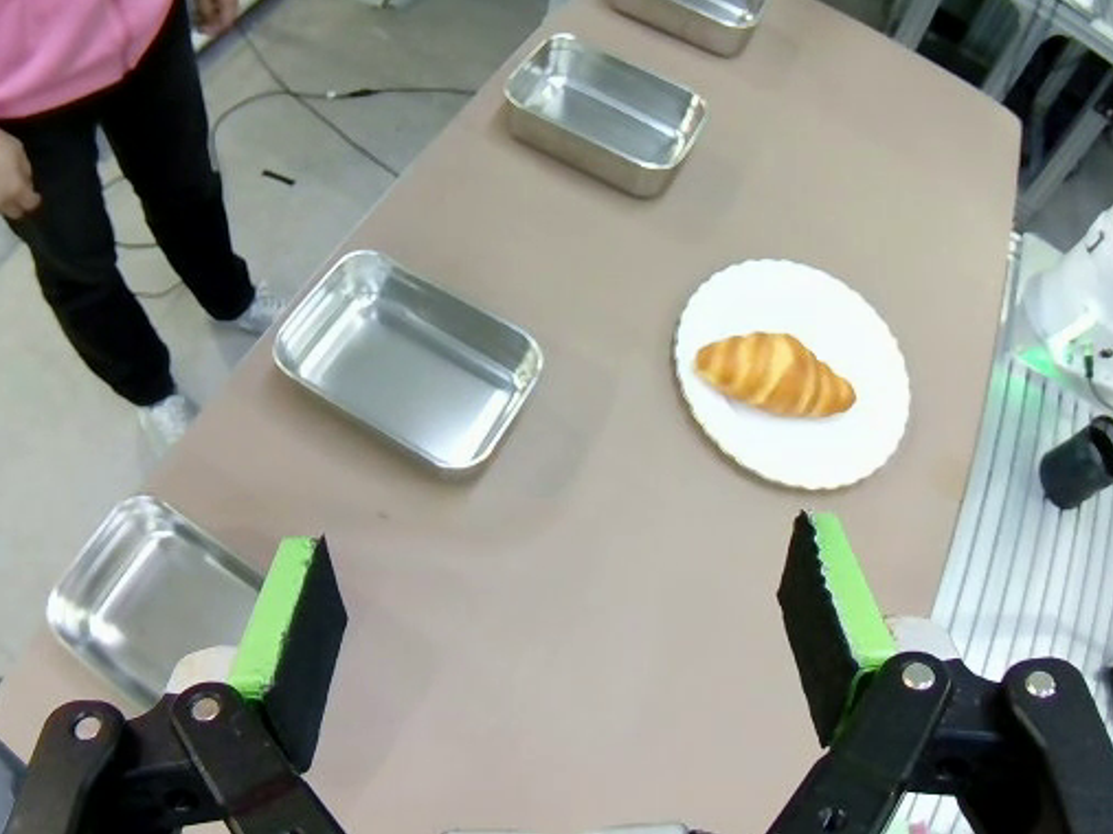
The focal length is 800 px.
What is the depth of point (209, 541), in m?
0.511
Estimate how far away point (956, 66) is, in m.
2.260
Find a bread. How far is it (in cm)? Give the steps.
Position in the image: (776, 374)
Endpoints: (770, 413), (778, 334)
Size in the image = sqrt((778 - 770)^2 + (413 - 334)^2) = 79 px
Physical size: about 6.6 cm
Distance from the camera = focal length * physical size / size in the image = 800 * 6.6 / 79 = 66.8 cm
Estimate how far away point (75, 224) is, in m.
0.991
